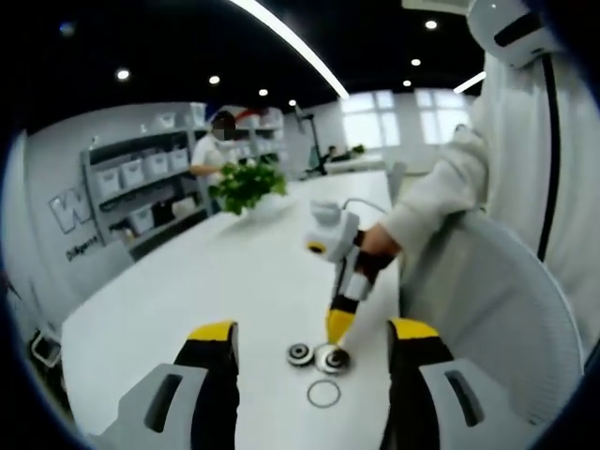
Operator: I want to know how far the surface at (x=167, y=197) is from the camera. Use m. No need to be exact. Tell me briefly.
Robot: 2.3 m.
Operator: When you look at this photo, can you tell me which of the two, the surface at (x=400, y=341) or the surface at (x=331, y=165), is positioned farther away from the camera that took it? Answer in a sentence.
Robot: The surface at (x=331, y=165) lies farther out.
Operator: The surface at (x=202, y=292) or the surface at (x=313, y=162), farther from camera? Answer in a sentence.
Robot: The surface at (x=313, y=162) is more distant.
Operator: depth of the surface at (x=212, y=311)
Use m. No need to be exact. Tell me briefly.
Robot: Close to 0.4 m.
